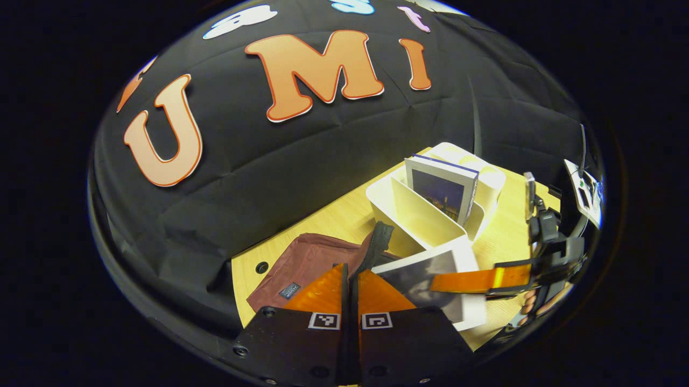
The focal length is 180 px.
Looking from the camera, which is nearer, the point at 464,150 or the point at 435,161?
the point at 435,161

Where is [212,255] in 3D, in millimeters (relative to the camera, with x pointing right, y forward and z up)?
(-517, 502, -260)

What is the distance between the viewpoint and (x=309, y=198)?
1.950ft

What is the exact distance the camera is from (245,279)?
48.2cm

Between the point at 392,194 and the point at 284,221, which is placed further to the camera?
the point at 284,221

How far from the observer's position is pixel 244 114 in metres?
0.338

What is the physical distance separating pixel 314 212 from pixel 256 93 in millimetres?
510

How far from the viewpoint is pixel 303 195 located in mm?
575

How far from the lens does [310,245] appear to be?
51.1cm

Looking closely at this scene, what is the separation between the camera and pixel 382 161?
65.8 centimetres

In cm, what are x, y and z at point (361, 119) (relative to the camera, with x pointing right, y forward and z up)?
(6.2, 51.6, 29.3)

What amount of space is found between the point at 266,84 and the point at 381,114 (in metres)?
0.401

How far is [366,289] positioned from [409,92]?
757 mm

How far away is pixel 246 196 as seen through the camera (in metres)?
0.472

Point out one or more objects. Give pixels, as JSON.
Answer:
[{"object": "maroon schoolbag", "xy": [301, 263]}]

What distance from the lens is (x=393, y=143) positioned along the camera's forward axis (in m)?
0.641

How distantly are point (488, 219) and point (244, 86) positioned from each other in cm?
79.9

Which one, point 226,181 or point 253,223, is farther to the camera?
point 253,223
